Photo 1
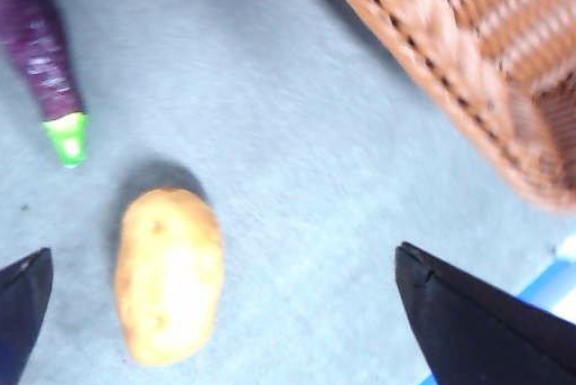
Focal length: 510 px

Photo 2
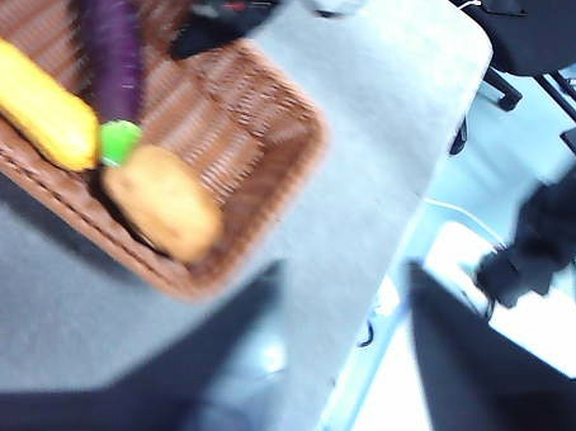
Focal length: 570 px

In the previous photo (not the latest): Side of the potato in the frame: left.
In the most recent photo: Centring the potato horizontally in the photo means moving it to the right.
